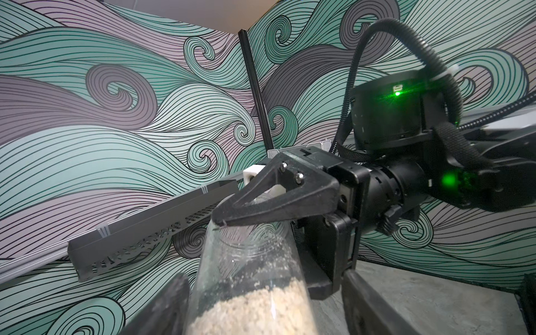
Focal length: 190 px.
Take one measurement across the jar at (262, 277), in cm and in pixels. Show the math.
Actual span ≈ 5.6 cm
Opposite edges: (196, 277), (303, 277)
Span in pixels = 303 - 196 = 107 px
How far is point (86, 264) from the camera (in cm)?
34.8
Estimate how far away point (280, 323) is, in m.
0.076
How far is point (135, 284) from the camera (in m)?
0.525
